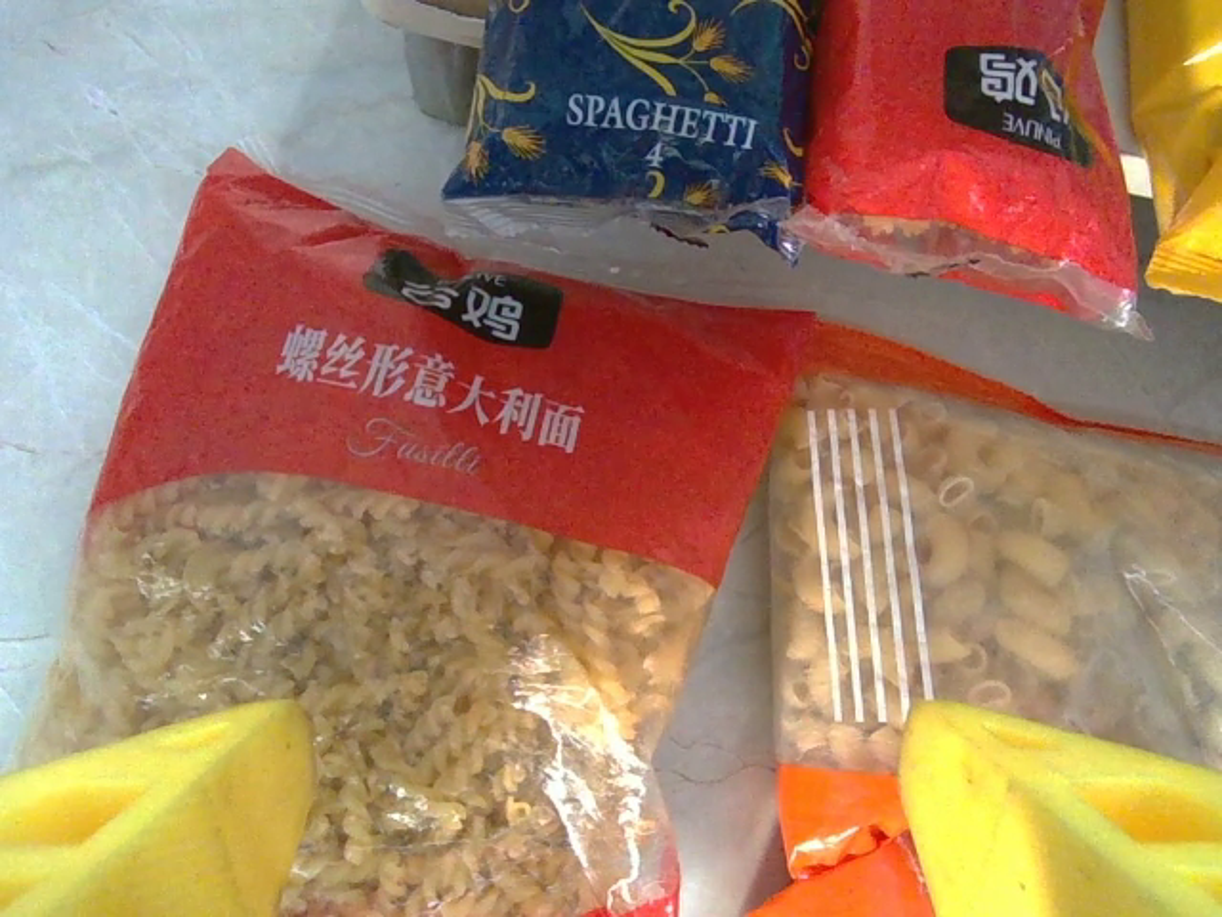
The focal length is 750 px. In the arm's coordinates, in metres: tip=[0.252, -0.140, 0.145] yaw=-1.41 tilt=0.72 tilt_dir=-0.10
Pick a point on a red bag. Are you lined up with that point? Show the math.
Red bag: pixel (422, 518)
Spot straight below the gripper: (523, 696)
Gap right in the image: about -0.025 m
Gap up in the image: about 0.040 m
Image right, in the arm's axes = (cos(yaw), sin(yaw)) = (cos(-1.41), sin(-1.41)) = (0.160, -0.987)
Image up, in the arm's axes = (-sin(yaw), cos(yaw)) = (0.987, 0.160)
Move = gap right * image right + gap up * image up = -0.025 * (0.160, -0.987) + 0.040 * (0.987, 0.160) = (0.035, 0.031) m
Target = tip + move = (0.252, -0.140) + (0.035, 0.031) = (0.287, -0.109) m
Distance to move = sqrt(0.035^2 + 0.031^2) = 0.047 m
Lined up (within 0.02 m)? 0.047 >= 0.02, so no
